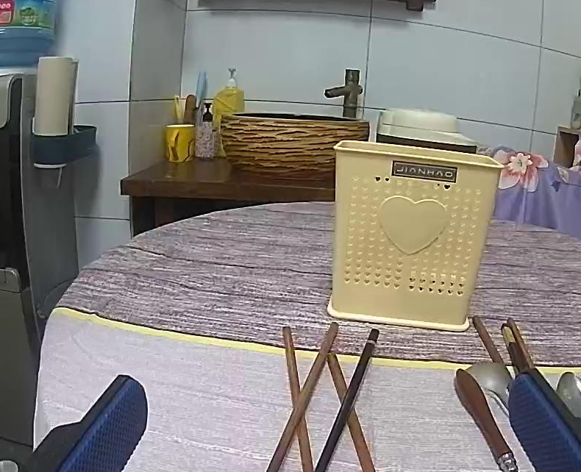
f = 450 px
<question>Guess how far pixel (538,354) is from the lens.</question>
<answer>34.4 cm</answer>
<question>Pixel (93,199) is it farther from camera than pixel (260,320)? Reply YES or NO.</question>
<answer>YES</answer>
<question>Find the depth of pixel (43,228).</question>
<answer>94.3 cm</answer>
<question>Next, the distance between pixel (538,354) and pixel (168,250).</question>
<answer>43.1 cm</answer>
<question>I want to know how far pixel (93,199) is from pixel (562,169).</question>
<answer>119.0 cm</answer>
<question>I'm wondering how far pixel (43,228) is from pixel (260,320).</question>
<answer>78.2 cm</answer>
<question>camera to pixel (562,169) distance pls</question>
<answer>95.8 cm</answer>
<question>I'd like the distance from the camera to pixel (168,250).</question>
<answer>55.0 cm</answer>
